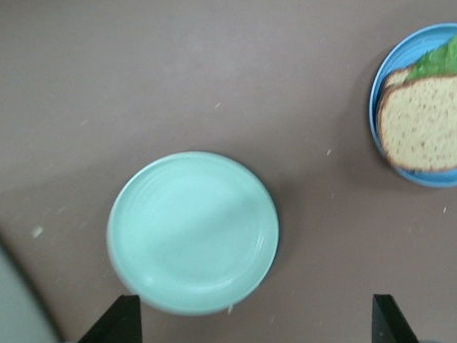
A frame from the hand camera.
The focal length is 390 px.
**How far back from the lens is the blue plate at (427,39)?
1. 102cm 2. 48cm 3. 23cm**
2

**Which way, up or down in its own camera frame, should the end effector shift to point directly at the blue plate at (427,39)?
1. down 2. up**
2

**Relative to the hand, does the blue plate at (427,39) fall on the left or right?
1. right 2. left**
1

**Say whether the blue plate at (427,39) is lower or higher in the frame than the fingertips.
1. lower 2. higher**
2

